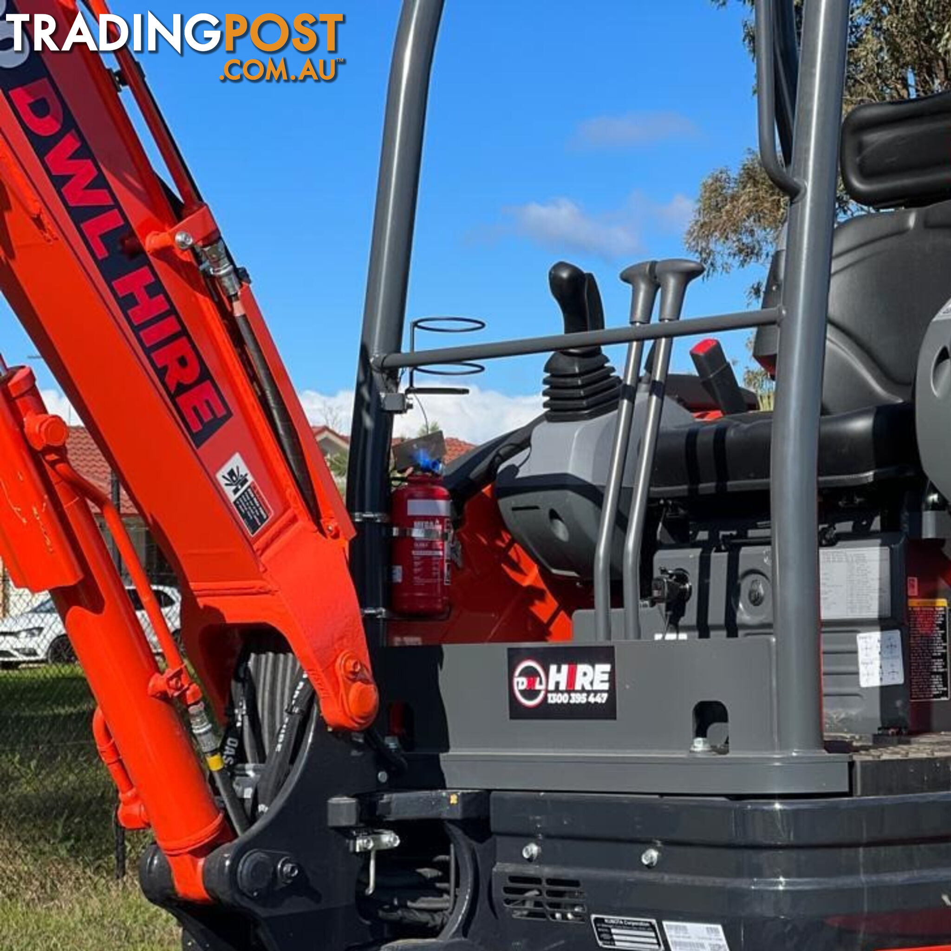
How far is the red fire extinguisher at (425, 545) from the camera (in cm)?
395.3
